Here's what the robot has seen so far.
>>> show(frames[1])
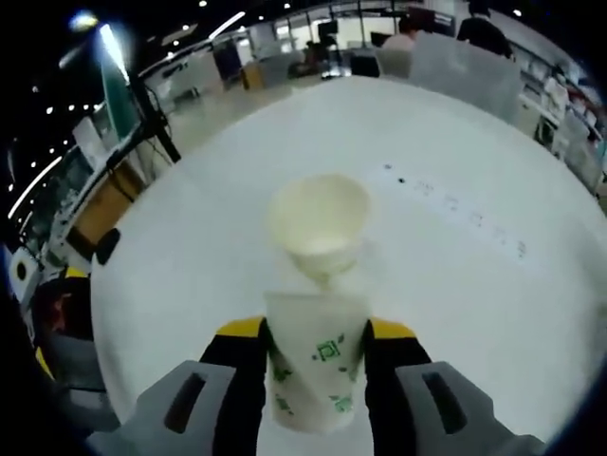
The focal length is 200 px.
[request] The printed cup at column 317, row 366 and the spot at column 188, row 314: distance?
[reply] 16.8 centimetres
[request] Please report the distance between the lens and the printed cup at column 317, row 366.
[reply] 9.2 centimetres
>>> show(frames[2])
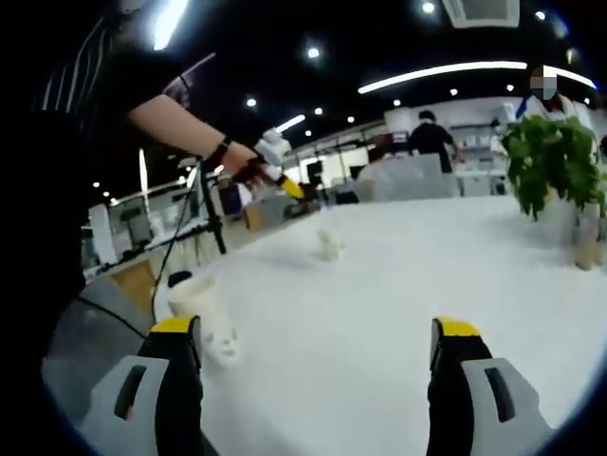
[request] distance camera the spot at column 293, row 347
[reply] 22.8 centimetres
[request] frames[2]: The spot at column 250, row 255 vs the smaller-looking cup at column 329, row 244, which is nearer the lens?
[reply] The smaller-looking cup at column 329, row 244
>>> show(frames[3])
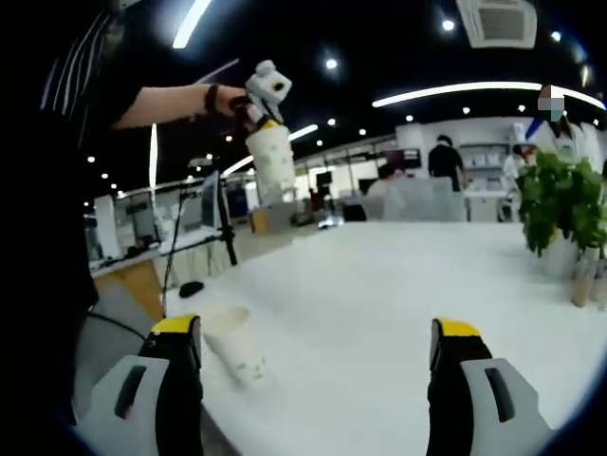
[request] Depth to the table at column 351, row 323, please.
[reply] 33.6 centimetres
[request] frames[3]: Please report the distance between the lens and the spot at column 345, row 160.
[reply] 569.4 centimetres
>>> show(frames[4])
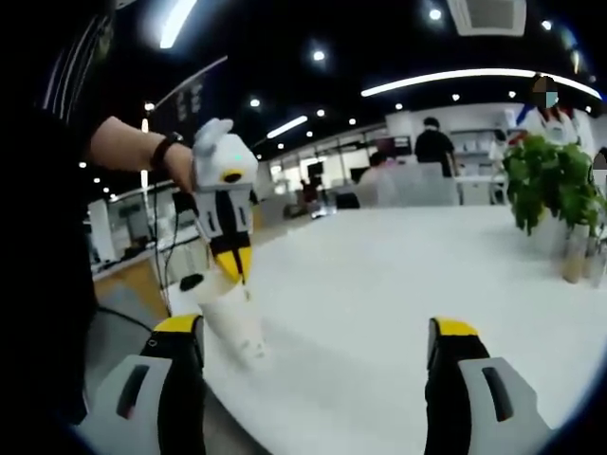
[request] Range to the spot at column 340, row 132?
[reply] 537.5 centimetres
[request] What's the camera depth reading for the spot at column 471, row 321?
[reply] 21.6 centimetres
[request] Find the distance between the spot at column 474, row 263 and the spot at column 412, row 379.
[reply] 34.1 centimetres
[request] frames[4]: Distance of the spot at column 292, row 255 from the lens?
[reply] 70.0 centimetres
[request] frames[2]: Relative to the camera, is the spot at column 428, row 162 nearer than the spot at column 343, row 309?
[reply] No
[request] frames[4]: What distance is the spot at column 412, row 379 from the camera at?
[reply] 16.7 centimetres
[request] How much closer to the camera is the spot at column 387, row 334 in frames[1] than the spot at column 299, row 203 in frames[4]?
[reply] 567.4 centimetres
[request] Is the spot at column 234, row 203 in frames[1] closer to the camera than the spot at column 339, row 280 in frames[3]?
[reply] Yes
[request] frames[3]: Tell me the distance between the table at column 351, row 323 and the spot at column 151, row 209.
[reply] 657.8 centimetres
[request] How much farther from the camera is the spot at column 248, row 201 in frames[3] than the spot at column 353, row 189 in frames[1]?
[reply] 511.3 centimetres
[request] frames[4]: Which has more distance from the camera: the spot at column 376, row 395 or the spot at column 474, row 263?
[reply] The spot at column 474, row 263
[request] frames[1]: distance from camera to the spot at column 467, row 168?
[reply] 24.8 centimetres
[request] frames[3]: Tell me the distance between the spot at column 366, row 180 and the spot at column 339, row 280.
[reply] 500.2 centimetres
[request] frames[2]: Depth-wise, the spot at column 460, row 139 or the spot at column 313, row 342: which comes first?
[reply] The spot at column 313, row 342
